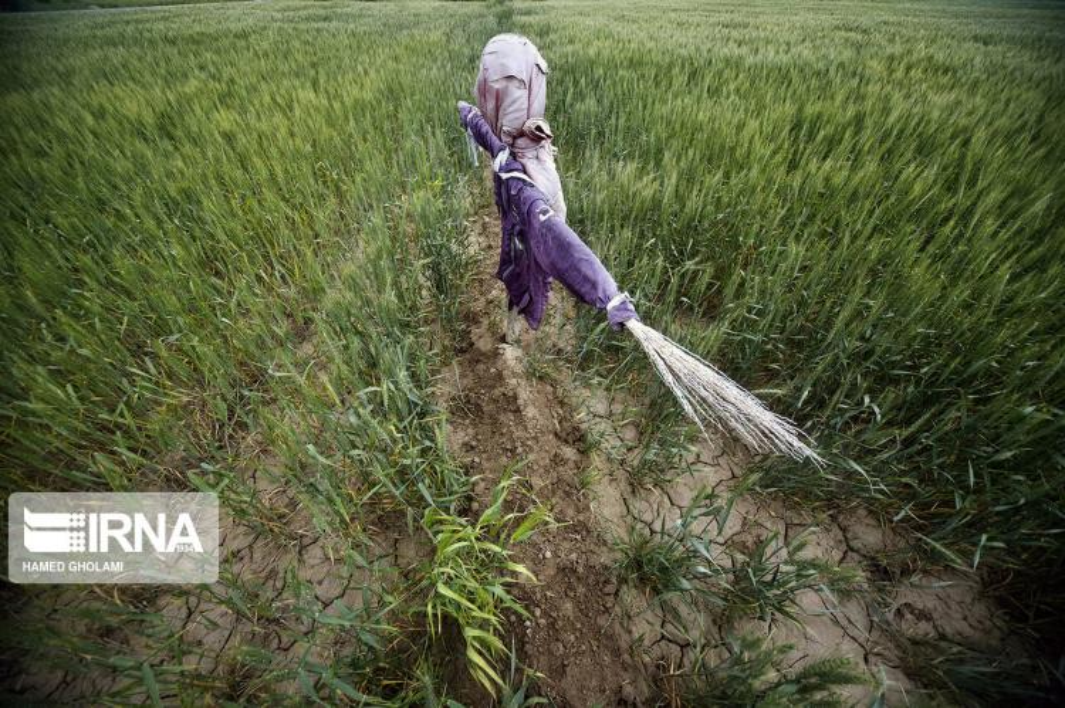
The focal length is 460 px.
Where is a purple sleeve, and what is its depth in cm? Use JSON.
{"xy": [575, 264], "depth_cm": 143.6}
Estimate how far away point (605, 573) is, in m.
1.855
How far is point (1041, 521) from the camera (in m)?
1.730
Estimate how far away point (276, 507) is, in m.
2.070
